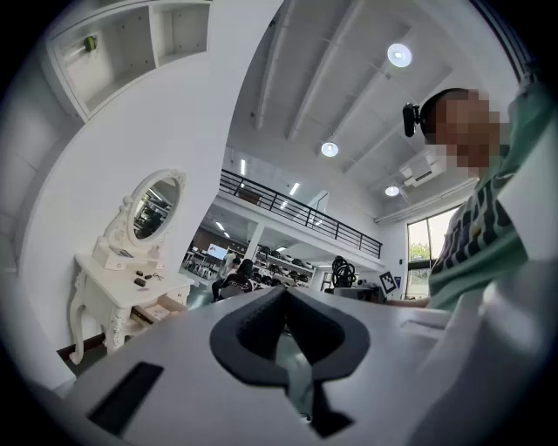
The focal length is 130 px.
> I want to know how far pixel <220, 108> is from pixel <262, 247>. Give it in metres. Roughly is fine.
That's roughly 3.56 metres.
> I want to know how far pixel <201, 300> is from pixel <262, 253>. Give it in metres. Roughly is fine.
That's roughly 2.08 metres.
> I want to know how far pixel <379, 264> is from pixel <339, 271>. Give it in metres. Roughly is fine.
That's roughly 6.22 metres.
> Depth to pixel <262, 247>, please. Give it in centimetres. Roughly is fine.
399 centimetres or so.
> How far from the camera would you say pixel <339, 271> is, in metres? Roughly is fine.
Its depth is about 0.33 metres.
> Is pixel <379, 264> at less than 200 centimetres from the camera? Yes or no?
no
